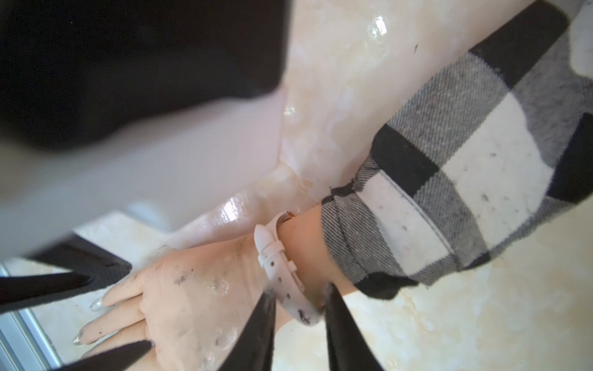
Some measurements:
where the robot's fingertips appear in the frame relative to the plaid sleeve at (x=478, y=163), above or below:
below
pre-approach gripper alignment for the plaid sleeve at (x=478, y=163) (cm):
7 right, then 6 up
